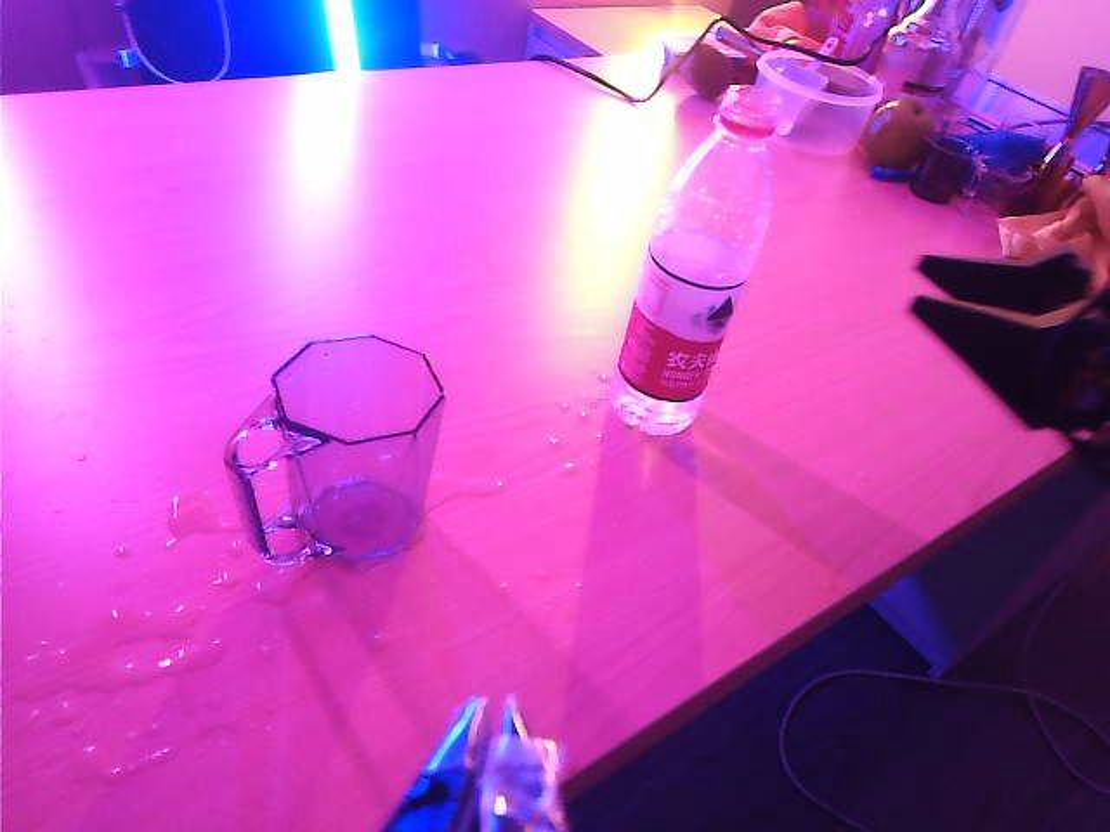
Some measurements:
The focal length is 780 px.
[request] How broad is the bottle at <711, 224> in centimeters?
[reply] 6 cm or so.
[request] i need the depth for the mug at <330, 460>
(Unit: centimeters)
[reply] I'd estimate 37 cm.
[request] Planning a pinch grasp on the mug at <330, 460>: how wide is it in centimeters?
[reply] The mug at <330, 460>: about 10 cm.
